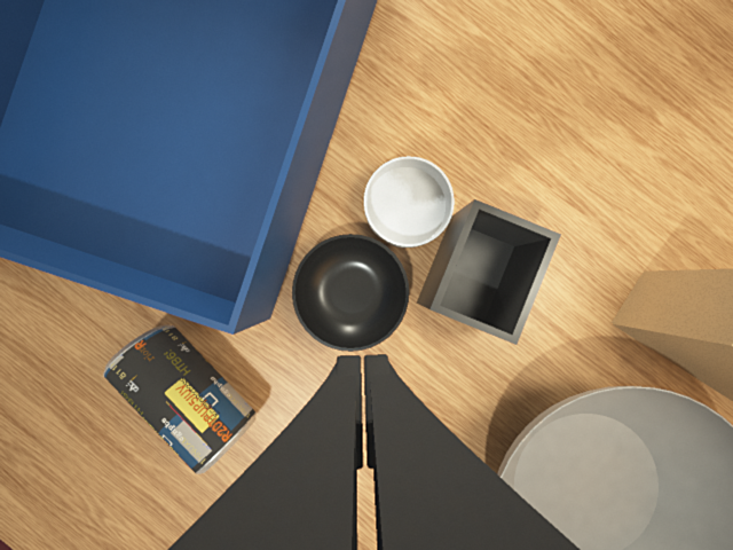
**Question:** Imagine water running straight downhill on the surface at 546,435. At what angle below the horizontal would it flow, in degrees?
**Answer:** 0 degrees

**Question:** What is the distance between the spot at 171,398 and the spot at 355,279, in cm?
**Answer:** 18.8 cm

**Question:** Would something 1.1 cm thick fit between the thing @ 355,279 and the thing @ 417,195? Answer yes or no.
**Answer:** No

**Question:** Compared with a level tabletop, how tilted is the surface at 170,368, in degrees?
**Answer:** 42 degrees

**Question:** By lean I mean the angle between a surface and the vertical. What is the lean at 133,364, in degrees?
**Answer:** 78 degrees

